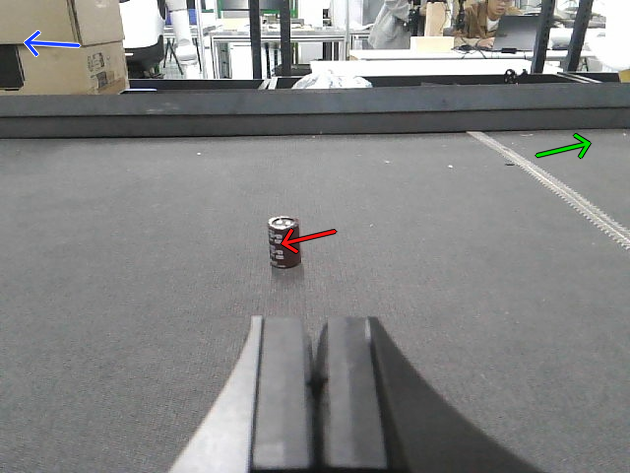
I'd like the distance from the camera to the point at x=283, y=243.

43.9 cm.

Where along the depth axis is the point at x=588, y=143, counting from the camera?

81.4 cm.

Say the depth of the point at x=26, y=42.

84.9 cm.

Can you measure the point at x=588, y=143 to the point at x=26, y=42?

97.8 cm.

